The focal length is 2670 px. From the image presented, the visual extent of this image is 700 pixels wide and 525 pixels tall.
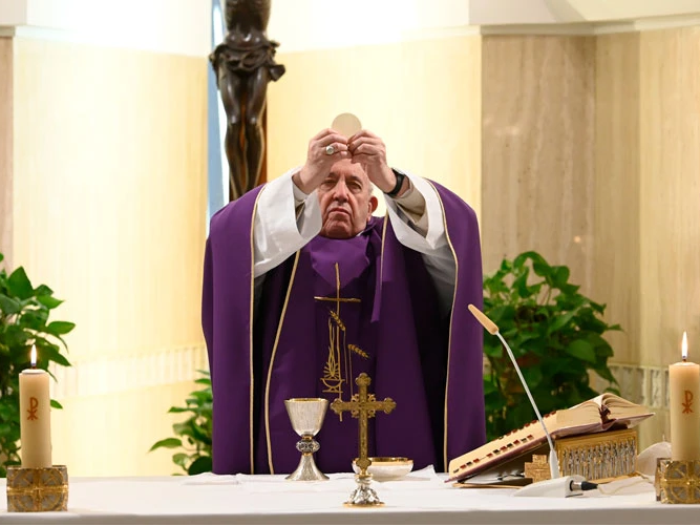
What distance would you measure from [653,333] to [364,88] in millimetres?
2409

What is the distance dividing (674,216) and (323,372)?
19.6 feet

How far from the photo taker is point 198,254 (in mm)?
16137

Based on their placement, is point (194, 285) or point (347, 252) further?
point (194, 285)

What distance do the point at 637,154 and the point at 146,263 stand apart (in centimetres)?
314

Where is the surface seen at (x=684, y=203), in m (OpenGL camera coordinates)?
(1.68, 0.30, -13.40)

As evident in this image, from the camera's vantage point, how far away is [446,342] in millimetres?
8013

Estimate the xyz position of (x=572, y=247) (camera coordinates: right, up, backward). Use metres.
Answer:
(1.17, 0.08, -14.07)

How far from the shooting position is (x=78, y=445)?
14.4m

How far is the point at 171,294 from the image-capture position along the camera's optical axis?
620 inches

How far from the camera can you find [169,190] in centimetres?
1566

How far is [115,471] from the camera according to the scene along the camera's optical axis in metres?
14.7

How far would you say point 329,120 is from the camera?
15401 mm

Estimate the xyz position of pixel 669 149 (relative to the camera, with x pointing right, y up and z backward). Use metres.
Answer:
(1.62, 0.57, -13.54)

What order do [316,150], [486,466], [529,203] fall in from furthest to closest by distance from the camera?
[529,203] > [316,150] > [486,466]

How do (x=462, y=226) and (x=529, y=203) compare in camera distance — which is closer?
(x=462, y=226)

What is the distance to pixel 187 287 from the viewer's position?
52.4 ft

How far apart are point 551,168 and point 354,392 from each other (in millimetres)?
6328

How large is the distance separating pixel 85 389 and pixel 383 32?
2.60m

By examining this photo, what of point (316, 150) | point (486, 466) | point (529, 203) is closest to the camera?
point (486, 466)

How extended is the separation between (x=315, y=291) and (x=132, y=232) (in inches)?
291

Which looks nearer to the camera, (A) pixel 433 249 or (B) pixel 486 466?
(B) pixel 486 466

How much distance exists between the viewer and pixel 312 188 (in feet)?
24.7
